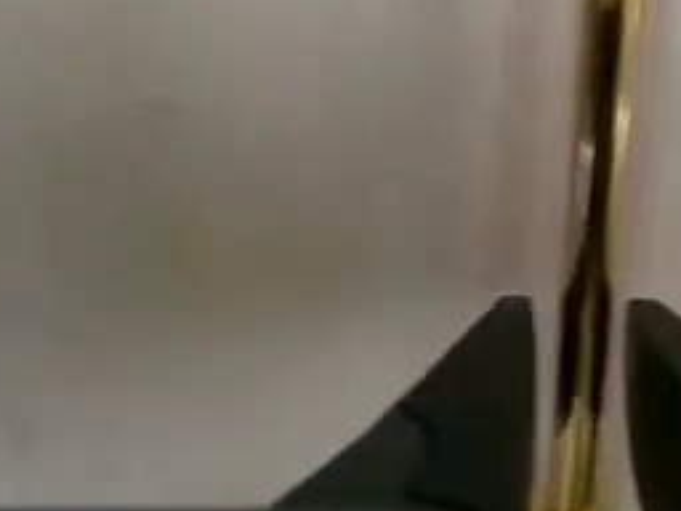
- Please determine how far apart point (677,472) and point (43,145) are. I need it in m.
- It's about 0.074 m.
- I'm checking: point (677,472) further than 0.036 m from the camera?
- yes
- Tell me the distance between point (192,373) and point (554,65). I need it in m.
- Roughly 0.059 m.
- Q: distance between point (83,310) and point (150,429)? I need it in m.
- Around 0.017 m, point to point.
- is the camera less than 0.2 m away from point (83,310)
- yes
